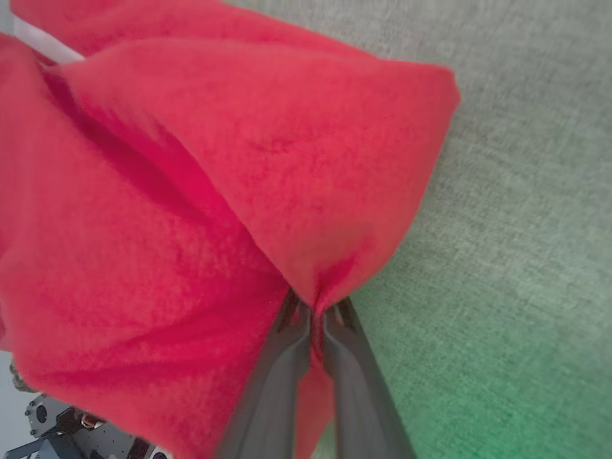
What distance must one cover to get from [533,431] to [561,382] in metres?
0.016

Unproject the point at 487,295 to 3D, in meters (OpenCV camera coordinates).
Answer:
(0.050, 0.018, 0.086)

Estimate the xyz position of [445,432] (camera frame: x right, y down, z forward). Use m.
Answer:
(0.041, 0.059, 0.089)

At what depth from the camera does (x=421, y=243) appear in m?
0.092

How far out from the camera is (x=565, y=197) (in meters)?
0.080

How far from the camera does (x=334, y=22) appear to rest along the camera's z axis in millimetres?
106

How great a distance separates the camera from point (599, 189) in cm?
7.8

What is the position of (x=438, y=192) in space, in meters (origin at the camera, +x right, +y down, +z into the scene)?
(0.039, -0.011, 0.091)

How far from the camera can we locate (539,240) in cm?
8.2

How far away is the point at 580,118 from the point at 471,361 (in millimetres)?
72

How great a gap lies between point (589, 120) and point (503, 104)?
0.022 m

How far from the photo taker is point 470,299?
0.286 feet

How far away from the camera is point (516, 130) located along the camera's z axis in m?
0.085

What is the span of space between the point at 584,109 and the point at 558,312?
54 mm

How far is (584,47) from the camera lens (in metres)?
0.081

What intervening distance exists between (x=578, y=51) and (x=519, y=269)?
62 mm

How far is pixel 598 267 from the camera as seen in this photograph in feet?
0.252
